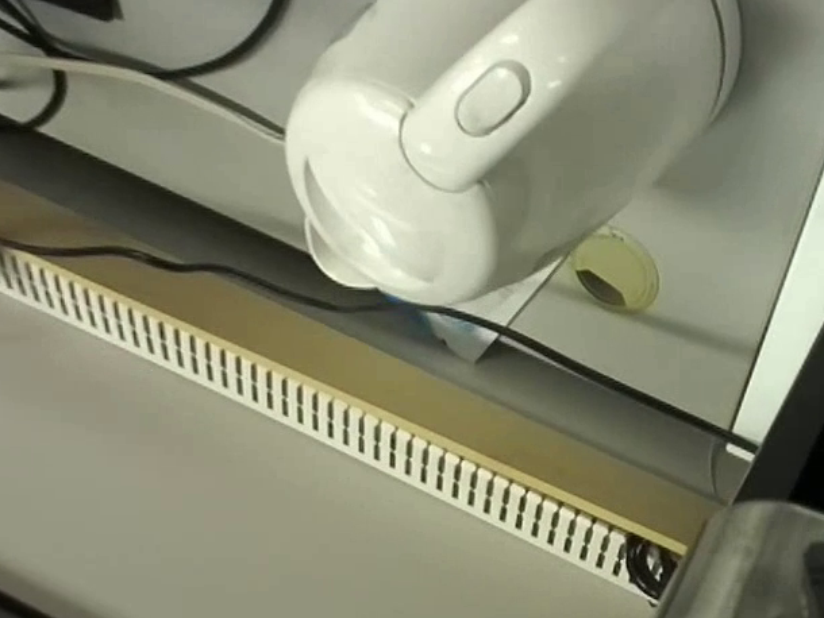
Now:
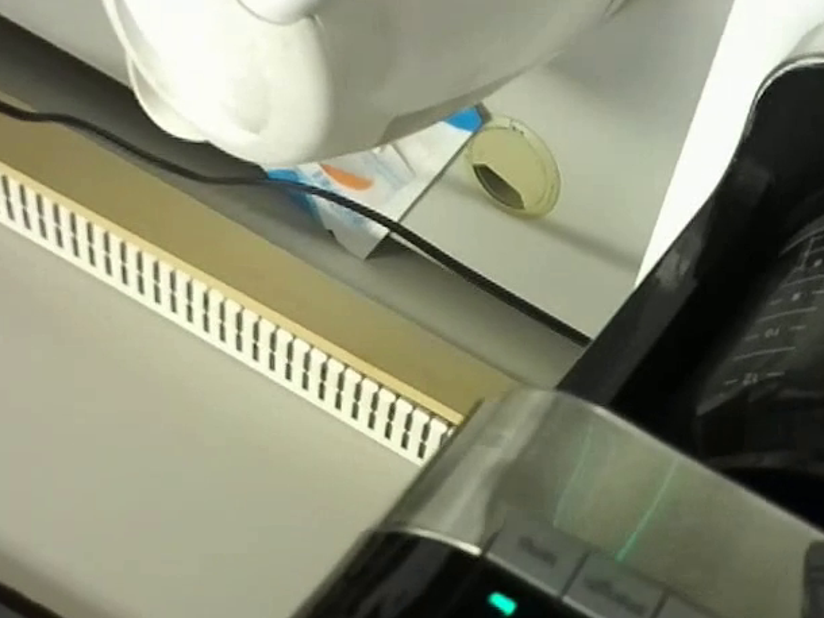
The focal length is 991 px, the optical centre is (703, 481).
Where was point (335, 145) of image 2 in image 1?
[492, 284]
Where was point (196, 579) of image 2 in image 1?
out of view
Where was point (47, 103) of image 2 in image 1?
[195, 254]
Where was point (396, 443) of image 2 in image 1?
[527, 532]
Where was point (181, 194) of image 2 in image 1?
[316, 324]
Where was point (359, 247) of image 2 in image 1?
[469, 352]
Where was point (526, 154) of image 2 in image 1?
[626, 257]
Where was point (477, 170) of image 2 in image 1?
[580, 275]
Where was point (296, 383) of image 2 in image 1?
[431, 485]
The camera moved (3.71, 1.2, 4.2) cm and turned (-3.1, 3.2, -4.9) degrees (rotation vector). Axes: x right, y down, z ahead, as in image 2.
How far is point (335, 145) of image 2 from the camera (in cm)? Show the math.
Same point in image 1: (492, 284)
Lens distortion: small
Without the rotation = (492, 284) rotated by (3.1, -3.2, 4.9) degrees = (451, 204)
Shift in x = 451 - 335 = 116 px
Pixels from centre = 451 - 703 = -252 px
Depth = (focal length × move right - pixels from centre × move ahead) / shift = (991 × 3.71 - (-252) × 4.2) / 116 = (3676.61 - (-1058.4)) / 116 = 4735.01 / 116 = 40.8 cm
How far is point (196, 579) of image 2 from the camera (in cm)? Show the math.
Same point in image 1: out of view, so can't triangulate
Depth ≈ 58.3 cm
